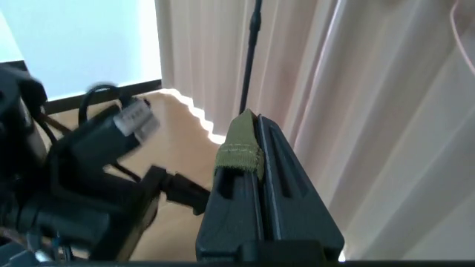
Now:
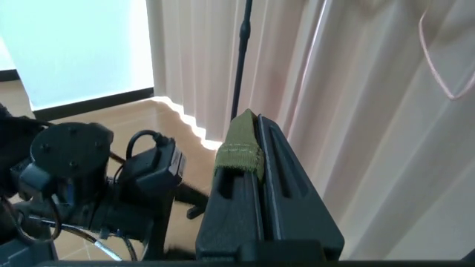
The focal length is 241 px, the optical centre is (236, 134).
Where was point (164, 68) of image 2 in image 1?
[172, 61]
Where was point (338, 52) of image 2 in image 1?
[354, 46]
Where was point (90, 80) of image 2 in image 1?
[98, 72]
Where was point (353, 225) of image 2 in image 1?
[364, 228]
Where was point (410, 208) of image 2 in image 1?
[427, 215]
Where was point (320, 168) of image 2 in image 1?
[331, 169]
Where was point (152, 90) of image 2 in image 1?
[160, 82]
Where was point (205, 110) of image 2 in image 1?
[213, 103]
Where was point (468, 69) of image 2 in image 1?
out of view
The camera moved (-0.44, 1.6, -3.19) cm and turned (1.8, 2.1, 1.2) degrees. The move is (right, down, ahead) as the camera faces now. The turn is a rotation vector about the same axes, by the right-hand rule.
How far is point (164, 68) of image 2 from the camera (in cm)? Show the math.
In image 1: (172, 61)
Lens distortion: small
With the camera's turn undone = (172, 61) rotated by (-1.8, -2.1, -1.2) degrees = (162, 70)
Parallax in x = 162 − 164 = -2 px, too small to triangulate
Depth by eye ≈ 148.0 cm
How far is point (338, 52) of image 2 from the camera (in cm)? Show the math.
In image 1: (354, 46)
Lens distortion: small
With the camera's turn undone = (354, 46) rotated by (-1.8, -2.1, -1.2) degrees = (340, 54)
Parallax in x = 340 − 338 = 2 px, too small to triangulate
Depth by eye ≈ 64.5 cm
